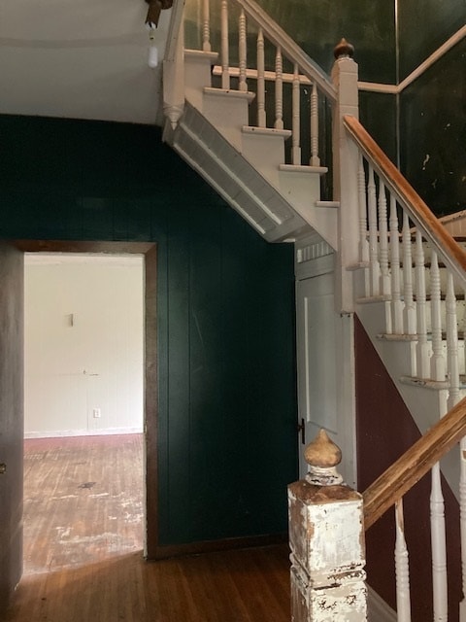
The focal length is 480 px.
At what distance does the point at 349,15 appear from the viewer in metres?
3.64

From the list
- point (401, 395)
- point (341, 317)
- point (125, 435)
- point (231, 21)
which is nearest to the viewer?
point (401, 395)

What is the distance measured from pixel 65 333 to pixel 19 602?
14.7 feet

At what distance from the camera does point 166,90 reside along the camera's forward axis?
2.30 m

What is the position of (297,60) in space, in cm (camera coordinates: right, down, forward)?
(34, -131, 251)

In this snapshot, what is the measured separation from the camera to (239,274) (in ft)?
10.7

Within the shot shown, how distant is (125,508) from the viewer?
403 centimetres

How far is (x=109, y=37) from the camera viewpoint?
2006mm

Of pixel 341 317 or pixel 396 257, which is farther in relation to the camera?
pixel 341 317

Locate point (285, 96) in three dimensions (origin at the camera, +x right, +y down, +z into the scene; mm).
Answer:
(372, -1505, 3361)

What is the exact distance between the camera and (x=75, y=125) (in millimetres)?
3018

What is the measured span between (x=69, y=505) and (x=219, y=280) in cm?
244

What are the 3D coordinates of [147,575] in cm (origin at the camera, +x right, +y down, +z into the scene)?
(-52, 160, 290)

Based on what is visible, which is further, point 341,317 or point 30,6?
point 341,317

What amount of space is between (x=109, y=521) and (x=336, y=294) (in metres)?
2.57

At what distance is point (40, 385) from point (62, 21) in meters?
5.62

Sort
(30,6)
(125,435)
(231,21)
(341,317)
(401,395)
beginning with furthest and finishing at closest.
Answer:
(125,435) > (231,21) > (341,317) > (401,395) > (30,6)

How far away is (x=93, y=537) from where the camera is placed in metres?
3.44

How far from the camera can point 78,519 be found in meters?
3.80

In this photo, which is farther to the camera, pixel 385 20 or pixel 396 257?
pixel 385 20

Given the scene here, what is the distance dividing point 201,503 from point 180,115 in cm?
238

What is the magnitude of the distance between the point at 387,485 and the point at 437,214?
261cm

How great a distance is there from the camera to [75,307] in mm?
6785
